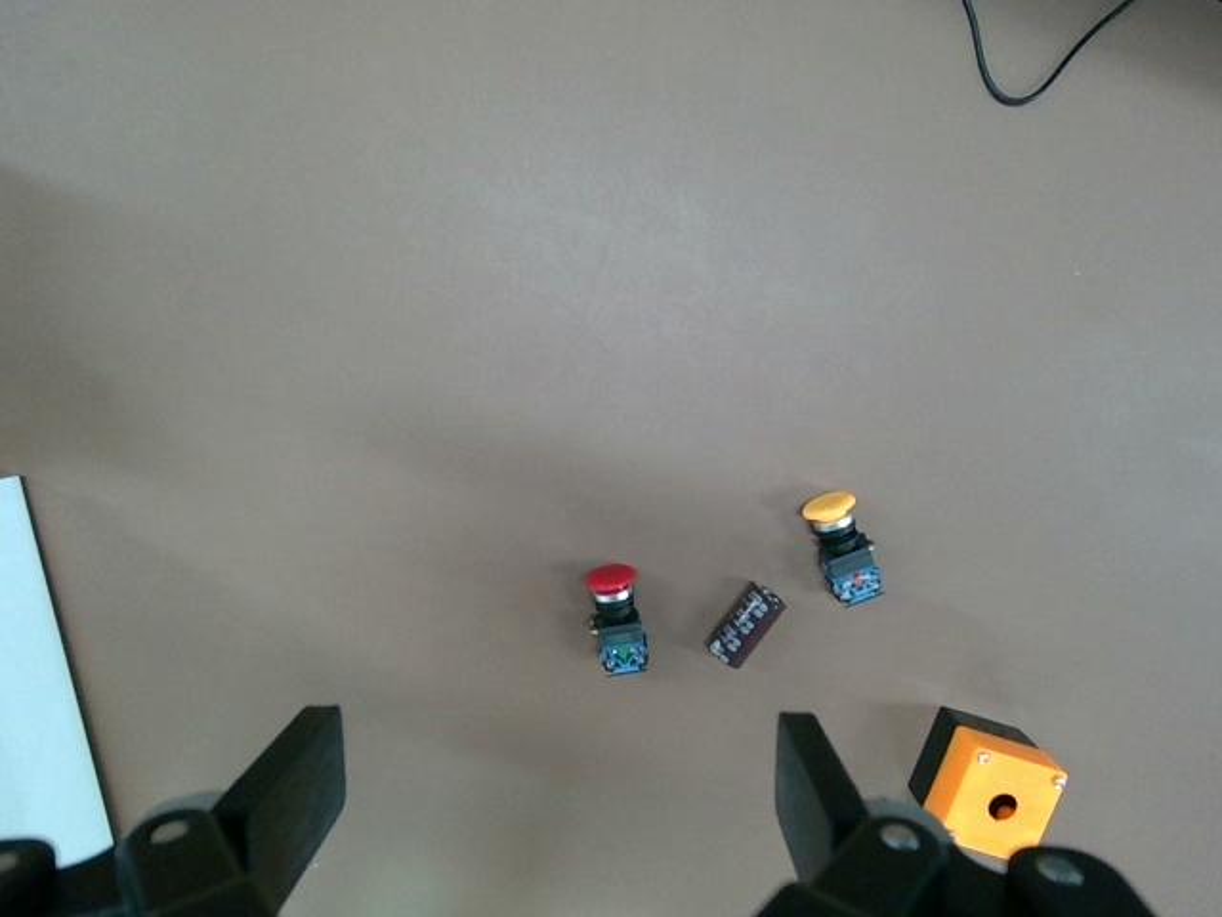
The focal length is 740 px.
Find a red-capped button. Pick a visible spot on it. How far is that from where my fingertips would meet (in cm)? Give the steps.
Where the fingertips would meet: at (567, 730), depth ≈ 16.4 cm
Red-capped button: at (613, 577), depth ≈ 54.8 cm
Ahead = object depth - fingertip depth = 54.8 - 16.4 = 38.4 cm
Right of the fingertips ≈ 0.9 cm
Down from the fingertips ≈ 2.6 cm
Distance = sqrt(ahead^2 + right^2 + down^2) = sqrt(38.4^2 + 0.9^2 + 2.6^2) = 38.5 cm
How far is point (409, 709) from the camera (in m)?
0.591
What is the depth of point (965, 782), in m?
0.532
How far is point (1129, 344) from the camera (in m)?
0.536
